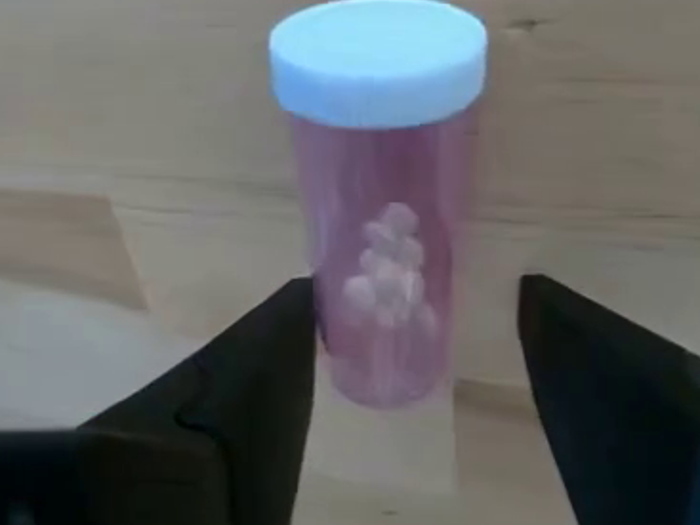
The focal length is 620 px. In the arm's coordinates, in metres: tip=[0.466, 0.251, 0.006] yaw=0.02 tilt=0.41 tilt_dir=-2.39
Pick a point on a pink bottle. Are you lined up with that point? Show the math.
Pink bottle: at (378, 205)
Where the gripper would land: (430, 301)
Error right in the picture ≈ -0.006 m
Error up in the picture ≈ 0.027 m
Picture right, in the arm's axes = (cos(yaw), sin(yaw)) = (cos(0.02), sin(0.02)) = (1.000, 0.020)
Picture up, in the arm's axes = (-sin(yaw), cos(yaw)) = (-0.020, 1.000)
Move = error right × picture right + error up × picture up = -0.006 × (1.000, 0.020) + 0.027 × (-0.020, 1.000) = (-0.007, 0.027) m
New position = tip + move = (0.466, 0.251) + (-0.007, 0.027) = (0.459, 0.278) m
Distance to move = √((-0.007)² + 0.027²) = 0.028 m
Lined up (within 0.02 m)? 0.028 ≥ 0.02, so no
